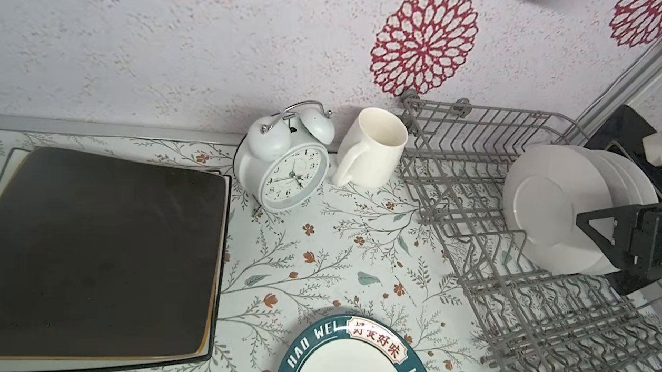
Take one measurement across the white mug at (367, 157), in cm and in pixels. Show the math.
Physical size ≈ 11.1 cm
Edges: (357, 185), (385, 110)
Size in the image = sqrt((385 - 357)^2 + (185 - 110)^2) = 80 px
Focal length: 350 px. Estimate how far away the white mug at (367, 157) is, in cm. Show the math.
Depth = focal length * physical size / size in the image = 350 * 11.1 / 80 = 48.6 cm
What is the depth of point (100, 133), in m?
0.460
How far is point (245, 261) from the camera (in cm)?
41.0
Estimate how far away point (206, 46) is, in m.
0.436
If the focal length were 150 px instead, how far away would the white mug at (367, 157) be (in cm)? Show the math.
Depth = focal length * physical size / size in the image = 150 * 11.1 / 80 = 20.8 cm
